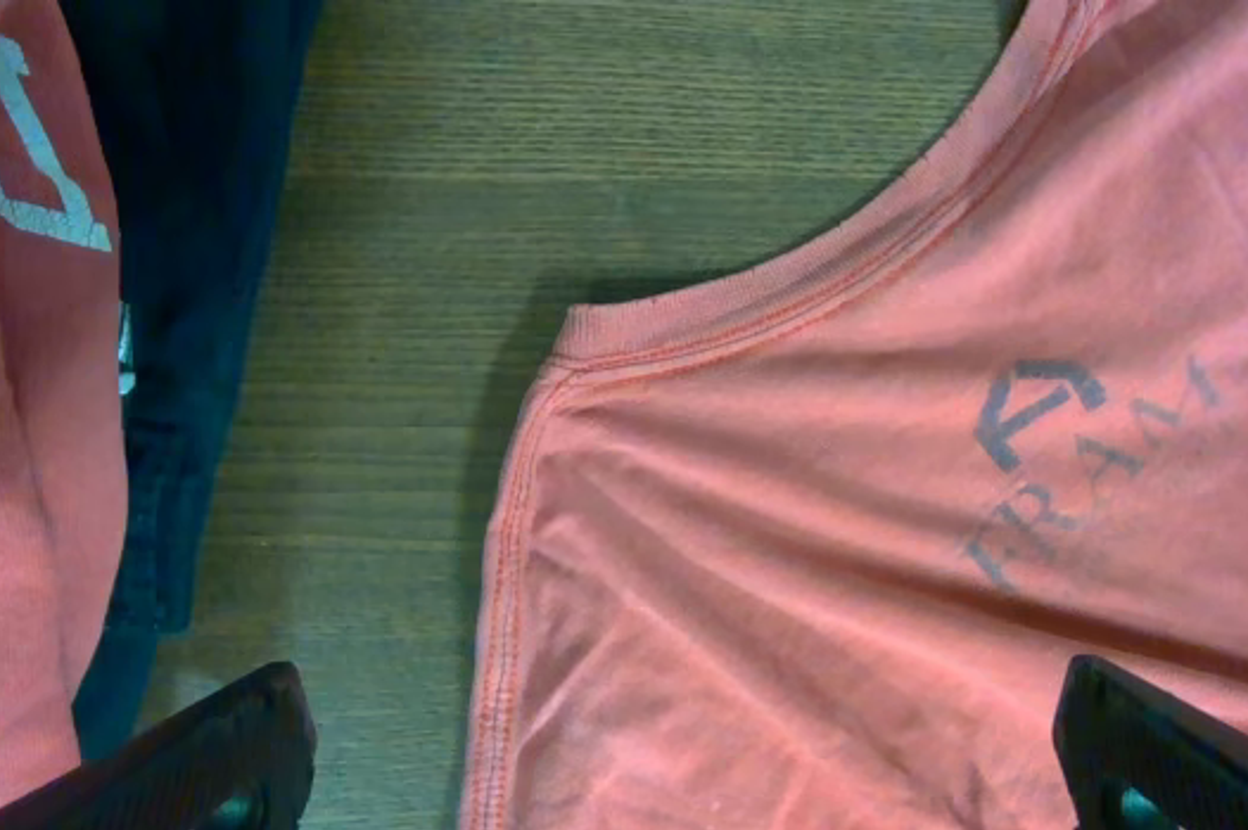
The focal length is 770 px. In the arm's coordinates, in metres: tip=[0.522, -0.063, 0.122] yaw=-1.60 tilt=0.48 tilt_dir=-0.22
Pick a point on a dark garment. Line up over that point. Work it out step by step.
Dark garment: at (190, 60)
Spot straight below the gripper: (642, 552)
Error right in the picture ≈ -0.102 m
Error up in the picture ≈ 0.116 m
Picture right, in the arm's axes = (cos(yaw), sin(yaw)) = (cos(-1.60), sin(-1.60)) = (-0.029, -1.000)
Picture up, in the arm's axes = (-sin(yaw), cos(yaw)) = (1.000, -0.029)
Move = error right × picture right + error up × picture up = -0.102 × (-0.029, -1.000) + 0.116 × (1.000, -0.029) = (0.119, 0.099) m
Target = tip + move = (0.522, -0.063) + (0.119, 0.099) = (0.641, 0.036) m
Distance to move = √(0.119² + 0.099²) = 0.155 m
Already lined up (within 0.02 m)? 0.155 ≥ 0.02, so no
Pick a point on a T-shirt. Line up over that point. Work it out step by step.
T-shirt: at (1028, 435)
Spot straight below the gripper: (642, 552)
Error right in the picture ≈ 0.117 m
Error up in the picture ≈ 0.034 m
Picture right, in the arm's axes = (cos(yaw), sin(yaw)) = (cos(-1.60), sin(-1.60)) = (-0.029, -1.000)
Picture up, in the arm's axes = (-sin(yaw), cos(yaw)) = (1.000, -0.029)
Move = error right × picture right + error up × picture up = 0.117 × (-0.029, -1.000) + 0.034 × (1.000, -0.029) = (0.031, -0.118) m
Target = tip + move = (0.522, -0.063) + (0.031, -0.118) = (0.553, -0.181) m
Distance to move = √(0.031² + (-0.118)²) = 0.122 m
Already lined up (within 0.02 m)? 0.122 ≥ 0.02, so no
